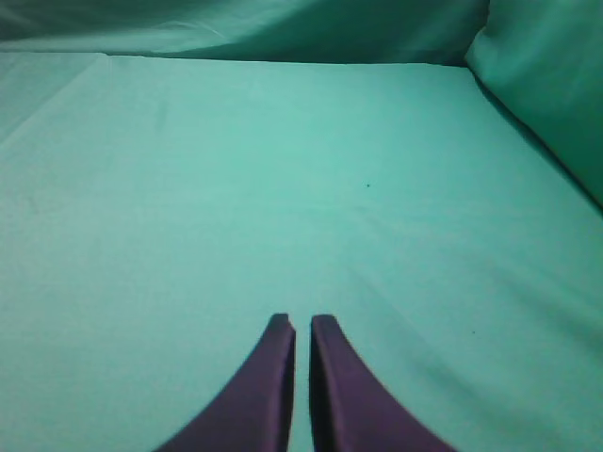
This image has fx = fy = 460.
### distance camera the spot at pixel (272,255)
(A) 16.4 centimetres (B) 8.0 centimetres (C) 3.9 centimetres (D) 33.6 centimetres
D

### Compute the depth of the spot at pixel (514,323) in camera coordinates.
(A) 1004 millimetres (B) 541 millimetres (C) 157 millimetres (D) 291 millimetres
D

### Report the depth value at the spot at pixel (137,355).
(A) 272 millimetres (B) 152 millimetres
A

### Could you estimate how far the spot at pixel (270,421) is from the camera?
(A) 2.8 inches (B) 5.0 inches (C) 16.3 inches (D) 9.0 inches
A

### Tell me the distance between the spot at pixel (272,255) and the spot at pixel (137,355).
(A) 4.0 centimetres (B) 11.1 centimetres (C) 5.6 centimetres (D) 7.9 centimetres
B

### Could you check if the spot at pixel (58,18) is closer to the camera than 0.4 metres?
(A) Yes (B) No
B

